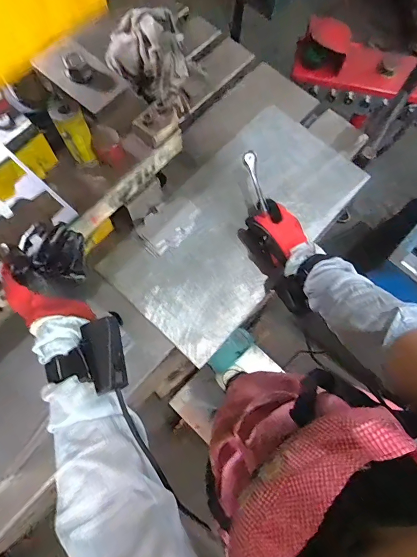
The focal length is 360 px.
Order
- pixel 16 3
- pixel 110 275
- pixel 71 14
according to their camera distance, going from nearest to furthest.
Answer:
pixel 16 3 → pixel 71 14 → pixel 110 275

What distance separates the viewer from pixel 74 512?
31.8cm

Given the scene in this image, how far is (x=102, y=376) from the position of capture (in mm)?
345

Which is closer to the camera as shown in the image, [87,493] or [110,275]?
[87,493]

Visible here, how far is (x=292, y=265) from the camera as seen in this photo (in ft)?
1.88

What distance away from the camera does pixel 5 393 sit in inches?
21.52

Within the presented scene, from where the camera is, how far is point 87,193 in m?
0.54

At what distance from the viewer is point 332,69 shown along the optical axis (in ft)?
3.73

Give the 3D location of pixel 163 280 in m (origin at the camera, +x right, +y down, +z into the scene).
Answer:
(-0.081, 0.004, 0.652)

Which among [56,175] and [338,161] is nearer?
[56,175]

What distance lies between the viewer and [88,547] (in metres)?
0.29

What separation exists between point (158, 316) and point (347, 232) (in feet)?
5.37

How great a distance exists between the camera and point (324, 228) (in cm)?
70.7

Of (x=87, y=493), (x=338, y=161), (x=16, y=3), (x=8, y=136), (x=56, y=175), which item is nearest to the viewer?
(x=16, y=3)

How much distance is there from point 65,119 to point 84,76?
0.14 meters

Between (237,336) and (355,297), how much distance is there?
3.119ft

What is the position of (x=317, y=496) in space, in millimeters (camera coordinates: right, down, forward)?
(78, 156, 261)

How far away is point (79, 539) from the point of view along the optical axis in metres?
0.30

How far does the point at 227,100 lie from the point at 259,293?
0.46m

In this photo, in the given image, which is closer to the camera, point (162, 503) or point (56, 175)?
point (162, 503)

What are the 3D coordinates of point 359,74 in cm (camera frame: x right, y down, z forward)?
(49.7, -67.0, 119.8)

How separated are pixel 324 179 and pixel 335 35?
638 mm

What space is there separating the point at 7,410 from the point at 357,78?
52.88 inches
